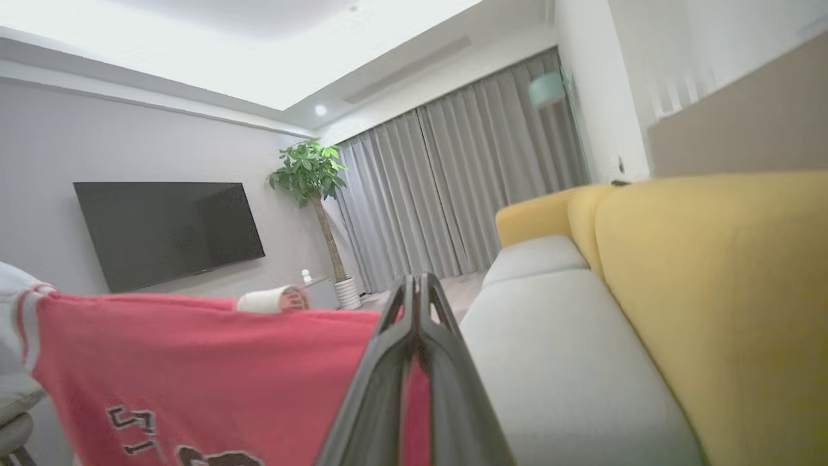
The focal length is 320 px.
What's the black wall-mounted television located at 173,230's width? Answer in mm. 682 mm.
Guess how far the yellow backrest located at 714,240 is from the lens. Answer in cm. 42.1 cm.
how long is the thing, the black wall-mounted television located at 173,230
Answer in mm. 1130 mm.
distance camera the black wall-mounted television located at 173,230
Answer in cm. 221.7 cm.
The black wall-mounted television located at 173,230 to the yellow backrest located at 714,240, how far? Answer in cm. 277.9 cm.
